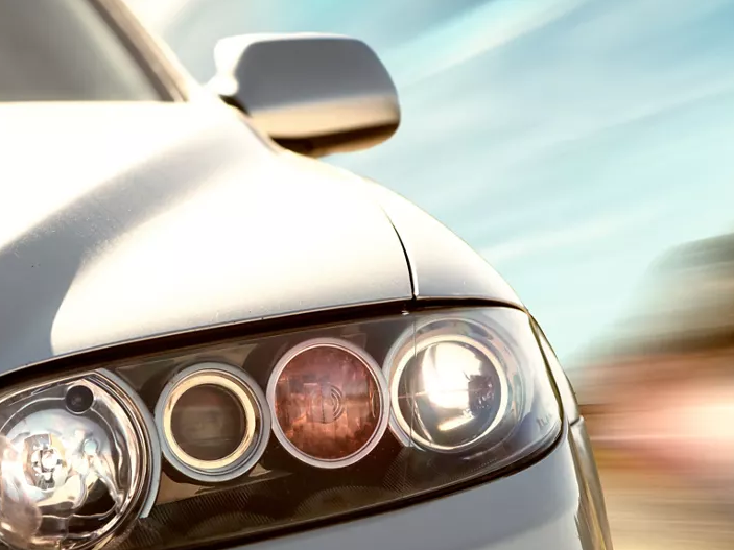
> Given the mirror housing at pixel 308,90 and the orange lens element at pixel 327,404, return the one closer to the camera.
The orange lens element is closest.
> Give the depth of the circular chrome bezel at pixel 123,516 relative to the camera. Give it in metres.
Close to 1.454 m.
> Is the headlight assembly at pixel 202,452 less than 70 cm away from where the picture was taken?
no
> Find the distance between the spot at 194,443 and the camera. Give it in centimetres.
Around 150.0 cm.
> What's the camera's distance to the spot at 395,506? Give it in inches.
Approximately 58.4 in.
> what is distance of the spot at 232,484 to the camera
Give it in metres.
It's 1.491 m away.
